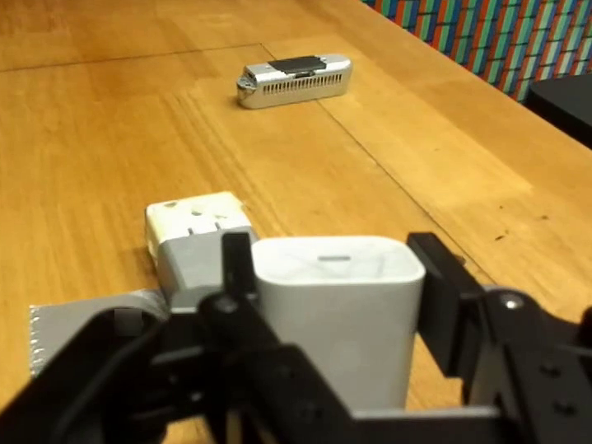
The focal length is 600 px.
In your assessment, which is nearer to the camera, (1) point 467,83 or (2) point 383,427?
(2) point 383,427

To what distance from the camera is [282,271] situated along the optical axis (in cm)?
15.2

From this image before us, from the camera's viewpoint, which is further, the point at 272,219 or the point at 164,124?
the point at 164,124

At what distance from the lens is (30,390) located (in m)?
0.093

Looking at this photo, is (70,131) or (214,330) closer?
(214,330)

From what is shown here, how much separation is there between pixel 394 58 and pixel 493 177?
18.9cm

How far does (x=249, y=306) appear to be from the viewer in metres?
0.124

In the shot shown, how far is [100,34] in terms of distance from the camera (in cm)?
52.7

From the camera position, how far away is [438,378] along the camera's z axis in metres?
0.248

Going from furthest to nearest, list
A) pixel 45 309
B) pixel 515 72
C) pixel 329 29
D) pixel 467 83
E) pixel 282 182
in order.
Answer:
pixel 515 72, pixel 329 29, pixel 467 83, pixel 282 182, pixel 45 309

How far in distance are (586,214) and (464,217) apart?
7.1 cm

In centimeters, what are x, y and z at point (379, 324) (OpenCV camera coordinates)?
(2.1, 2.6, 15.5)

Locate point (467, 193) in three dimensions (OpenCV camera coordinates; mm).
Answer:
(99, -16, 363)

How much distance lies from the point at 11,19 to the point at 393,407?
530 millimetres

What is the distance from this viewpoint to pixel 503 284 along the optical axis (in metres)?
0.299

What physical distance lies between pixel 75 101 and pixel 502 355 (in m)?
0.385

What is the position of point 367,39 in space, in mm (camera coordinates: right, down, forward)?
(63, -165, 561)

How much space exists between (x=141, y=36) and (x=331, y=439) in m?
0.512

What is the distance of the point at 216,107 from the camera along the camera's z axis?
428mm

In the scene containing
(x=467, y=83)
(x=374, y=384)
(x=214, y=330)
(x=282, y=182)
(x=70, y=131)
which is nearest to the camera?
(x=214, y=330)

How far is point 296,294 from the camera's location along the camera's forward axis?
0.486ft

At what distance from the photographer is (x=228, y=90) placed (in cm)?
45.2

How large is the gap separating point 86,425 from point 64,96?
1.256 feet
